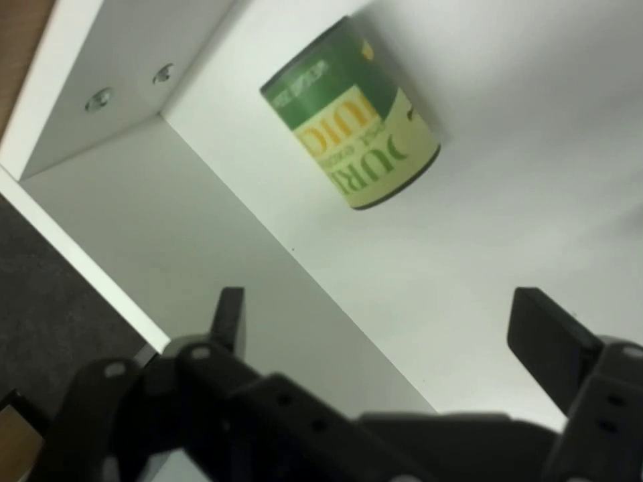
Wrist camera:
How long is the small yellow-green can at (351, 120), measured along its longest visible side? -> ~6.1 centimetres.
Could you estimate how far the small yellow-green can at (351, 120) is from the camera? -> ~17.3 centimetres.
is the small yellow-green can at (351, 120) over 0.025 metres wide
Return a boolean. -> True
